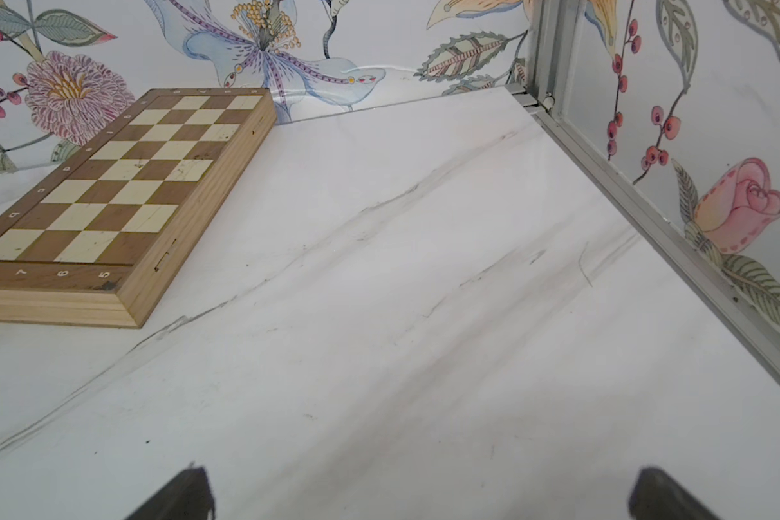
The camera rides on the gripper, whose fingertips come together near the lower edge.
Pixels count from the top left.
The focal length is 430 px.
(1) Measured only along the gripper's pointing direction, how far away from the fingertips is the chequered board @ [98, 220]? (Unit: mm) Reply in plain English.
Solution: About 186 mm.
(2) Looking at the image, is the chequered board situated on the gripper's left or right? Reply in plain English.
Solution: The chequered board? left.
